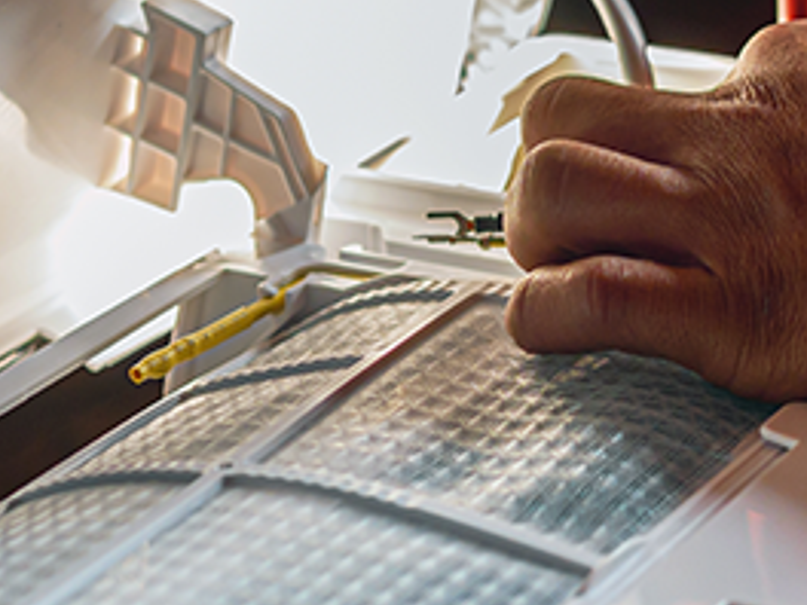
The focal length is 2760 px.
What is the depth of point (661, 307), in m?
0.527
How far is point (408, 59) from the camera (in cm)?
71.8
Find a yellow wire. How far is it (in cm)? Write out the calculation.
Location: (209, 337)
Edges: (132, 380), (304, 279)
Size in the image = sqrt((304 - 132)**2 + (380 - 279)**2) = 199 px
Actual size ~ 4.1 cm
Depth = focal length * actual size / size in the image = 2760 * 4.1 / 199 = 56.9 cm
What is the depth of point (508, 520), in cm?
47.6
